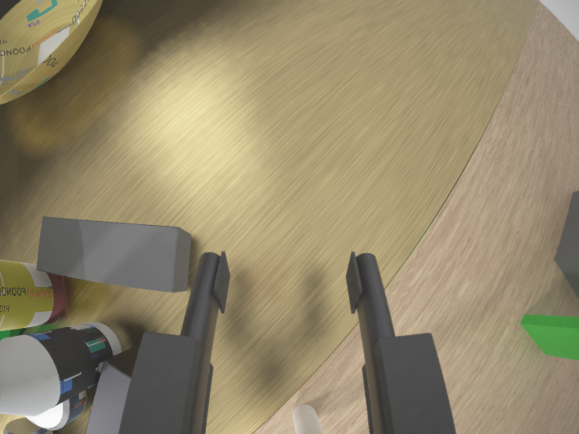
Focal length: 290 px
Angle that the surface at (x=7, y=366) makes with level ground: 69°
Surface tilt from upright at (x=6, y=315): 0°
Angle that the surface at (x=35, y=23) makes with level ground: 40°
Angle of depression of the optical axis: 77°
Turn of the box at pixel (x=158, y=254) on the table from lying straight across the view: 2°
